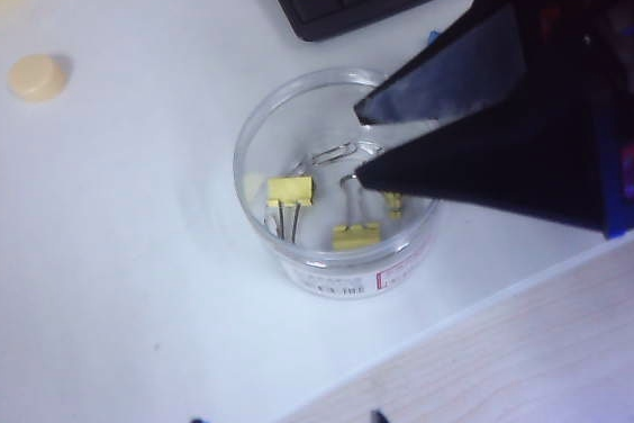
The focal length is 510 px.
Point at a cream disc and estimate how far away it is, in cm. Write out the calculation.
Pixel: (36, 75)
Edges: (19, 96), (54, 60)
Apparent size = sqrt((54 - 19)^2 + (96 - 60)^2) = 50 px
Real size: about 3.3 cm
Distance from the camera = focal length * real size / apparent size = 510 * 3.3 / 50 = 33.7 cm
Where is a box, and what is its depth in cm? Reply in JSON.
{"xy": [250, 149], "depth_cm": 24.5}
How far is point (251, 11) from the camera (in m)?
0.356
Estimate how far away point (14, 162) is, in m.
0.325
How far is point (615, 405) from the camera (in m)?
0.294
